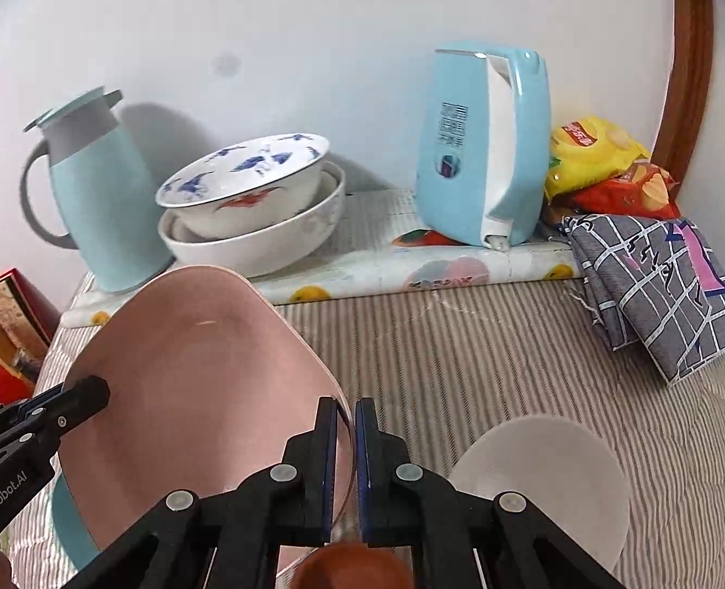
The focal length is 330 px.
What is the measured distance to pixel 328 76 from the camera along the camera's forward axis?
1.055 feet

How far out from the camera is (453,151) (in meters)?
0.277

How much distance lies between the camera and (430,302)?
0.296 metres

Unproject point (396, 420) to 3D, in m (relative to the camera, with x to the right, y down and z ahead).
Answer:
(0.025, 0.089, 0.224)

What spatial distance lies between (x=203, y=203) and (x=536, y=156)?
0.250m

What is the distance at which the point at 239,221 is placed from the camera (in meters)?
0.253

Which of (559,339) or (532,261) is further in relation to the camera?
(532,261)

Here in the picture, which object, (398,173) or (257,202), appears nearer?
(257,202)

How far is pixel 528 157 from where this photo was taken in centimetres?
20.4

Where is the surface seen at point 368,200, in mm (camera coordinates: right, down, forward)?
(9, -121, 414)

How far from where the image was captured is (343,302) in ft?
0.983

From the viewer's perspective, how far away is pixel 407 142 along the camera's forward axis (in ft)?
1.278

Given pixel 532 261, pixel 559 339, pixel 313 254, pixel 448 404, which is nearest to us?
pixel 448 404

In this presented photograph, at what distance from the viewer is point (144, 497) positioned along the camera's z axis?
116 millimetres

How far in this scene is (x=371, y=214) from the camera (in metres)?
0.393

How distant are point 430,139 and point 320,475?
309 mm

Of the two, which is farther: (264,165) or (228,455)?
(264,165)

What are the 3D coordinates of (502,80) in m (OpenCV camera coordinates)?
(0.115, -0.176, 0.214)

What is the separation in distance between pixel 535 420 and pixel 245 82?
0.418 m

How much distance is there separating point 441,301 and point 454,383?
82 mm

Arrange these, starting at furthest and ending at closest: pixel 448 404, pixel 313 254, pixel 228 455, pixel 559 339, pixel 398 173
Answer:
pixel 398 173, pixel 313 254, pixel 559 339, pixel 448 404, pixel 228 455

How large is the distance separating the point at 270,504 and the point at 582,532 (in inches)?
8.20

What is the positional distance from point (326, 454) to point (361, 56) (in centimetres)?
38.7
